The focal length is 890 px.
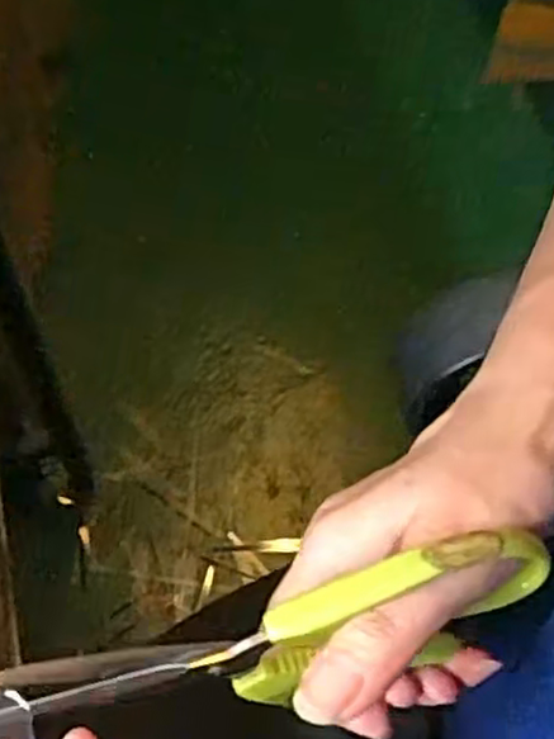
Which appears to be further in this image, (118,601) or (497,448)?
(118,601)

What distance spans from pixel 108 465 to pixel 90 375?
12.1 cm

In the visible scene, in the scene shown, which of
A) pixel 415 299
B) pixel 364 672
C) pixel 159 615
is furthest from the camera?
pixel 415 299

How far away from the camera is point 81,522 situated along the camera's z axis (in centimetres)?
106.2

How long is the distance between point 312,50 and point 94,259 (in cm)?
46.7

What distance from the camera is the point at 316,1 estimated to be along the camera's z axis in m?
1.29

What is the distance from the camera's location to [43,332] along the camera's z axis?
1113mm

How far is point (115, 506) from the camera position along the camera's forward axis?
1084mm

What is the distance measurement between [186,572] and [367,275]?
48.6 centimetres

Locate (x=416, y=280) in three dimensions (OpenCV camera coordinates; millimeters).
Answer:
(200, -129, 1301)

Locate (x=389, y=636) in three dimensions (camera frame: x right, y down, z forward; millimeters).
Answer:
(29, 69, 232)

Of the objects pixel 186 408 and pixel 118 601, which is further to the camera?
pixel 186 408

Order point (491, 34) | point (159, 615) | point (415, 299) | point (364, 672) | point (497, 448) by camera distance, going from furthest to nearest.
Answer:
1. point (415, 299)
2. point (491, 34)
3. point (159, 615)
4. point (497, 448)
5. point (364, 672)

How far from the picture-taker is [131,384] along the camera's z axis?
1.16 metres

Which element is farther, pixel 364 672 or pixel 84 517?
pixel 84 517

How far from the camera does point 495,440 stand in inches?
10.80

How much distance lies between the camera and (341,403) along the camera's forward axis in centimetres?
120.4

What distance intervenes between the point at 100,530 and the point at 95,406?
0.540 ft

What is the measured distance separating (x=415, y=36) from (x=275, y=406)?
510mm

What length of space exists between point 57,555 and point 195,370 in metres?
0.30

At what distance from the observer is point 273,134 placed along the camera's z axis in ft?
3.97

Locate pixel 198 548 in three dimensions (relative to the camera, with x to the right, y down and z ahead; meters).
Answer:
(-0.097, 0.217, 1.074)

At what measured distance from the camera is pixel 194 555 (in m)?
1.07
